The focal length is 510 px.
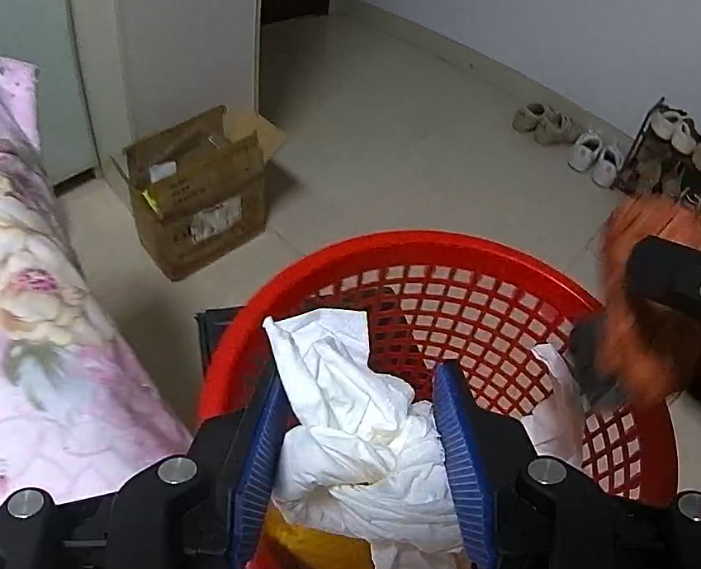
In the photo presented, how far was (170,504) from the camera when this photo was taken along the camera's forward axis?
7.0cm

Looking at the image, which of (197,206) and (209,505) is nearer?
(209,505)

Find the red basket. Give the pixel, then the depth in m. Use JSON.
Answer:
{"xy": [324, 275], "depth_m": 0.236}

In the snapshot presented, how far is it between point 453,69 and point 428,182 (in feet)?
2.59

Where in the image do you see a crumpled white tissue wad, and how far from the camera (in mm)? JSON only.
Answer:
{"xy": [374, 439], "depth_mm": 110}

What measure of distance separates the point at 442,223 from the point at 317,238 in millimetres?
321

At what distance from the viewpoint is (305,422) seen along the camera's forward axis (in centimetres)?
11.3

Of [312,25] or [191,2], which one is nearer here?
[191,2]

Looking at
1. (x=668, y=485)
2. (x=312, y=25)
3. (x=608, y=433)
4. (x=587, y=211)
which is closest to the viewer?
(x=668, y=485)

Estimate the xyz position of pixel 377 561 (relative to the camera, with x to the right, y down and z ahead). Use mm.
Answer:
(6, 64, 105)

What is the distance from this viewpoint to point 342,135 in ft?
4.80

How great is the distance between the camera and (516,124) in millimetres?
1601

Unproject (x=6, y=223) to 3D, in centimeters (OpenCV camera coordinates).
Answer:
(-16.9, -2.7, 20.7)

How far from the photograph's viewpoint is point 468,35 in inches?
71.41

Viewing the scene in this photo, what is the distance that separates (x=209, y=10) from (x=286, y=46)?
1074mm

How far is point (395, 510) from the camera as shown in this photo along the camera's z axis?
0.319 feet

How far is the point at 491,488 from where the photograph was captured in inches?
3.02

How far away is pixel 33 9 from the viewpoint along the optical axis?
2.612ft

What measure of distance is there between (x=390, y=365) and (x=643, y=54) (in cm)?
164.2
